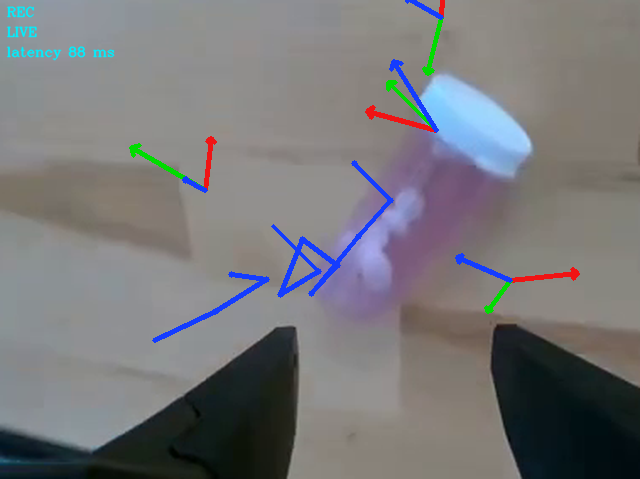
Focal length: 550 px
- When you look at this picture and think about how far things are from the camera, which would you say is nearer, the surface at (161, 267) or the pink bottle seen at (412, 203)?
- The pink bottle seen at (412, 203)
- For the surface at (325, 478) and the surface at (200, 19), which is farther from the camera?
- The surface at (325, 478)
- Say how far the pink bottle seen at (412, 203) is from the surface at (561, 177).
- 3.8 centimeters
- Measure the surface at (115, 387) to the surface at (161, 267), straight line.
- 6.9 centimeters
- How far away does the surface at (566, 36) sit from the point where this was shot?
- 11.9 centimeters
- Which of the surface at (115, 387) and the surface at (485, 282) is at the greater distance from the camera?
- The surface at (115, 387)
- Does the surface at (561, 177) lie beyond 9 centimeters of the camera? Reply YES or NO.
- YES
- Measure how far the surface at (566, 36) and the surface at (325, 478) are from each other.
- 16.6 centimeters
